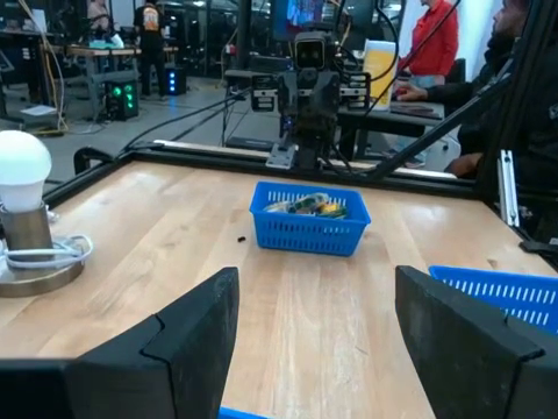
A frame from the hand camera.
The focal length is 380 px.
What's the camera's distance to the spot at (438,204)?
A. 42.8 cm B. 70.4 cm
B
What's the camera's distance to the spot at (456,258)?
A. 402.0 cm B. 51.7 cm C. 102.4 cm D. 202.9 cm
B
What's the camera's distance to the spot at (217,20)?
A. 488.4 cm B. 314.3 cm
A
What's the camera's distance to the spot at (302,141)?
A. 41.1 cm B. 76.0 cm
B
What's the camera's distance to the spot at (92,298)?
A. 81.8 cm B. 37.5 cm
B
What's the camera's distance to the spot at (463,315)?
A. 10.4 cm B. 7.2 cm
B
